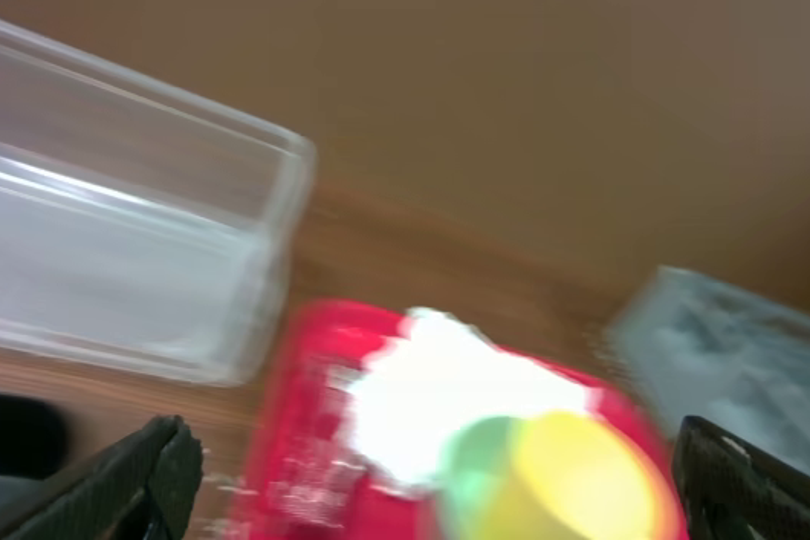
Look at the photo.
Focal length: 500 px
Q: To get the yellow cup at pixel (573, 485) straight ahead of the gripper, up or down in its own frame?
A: down
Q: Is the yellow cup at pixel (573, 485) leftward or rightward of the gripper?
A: right
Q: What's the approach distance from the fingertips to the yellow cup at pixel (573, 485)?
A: ~92 millimetres
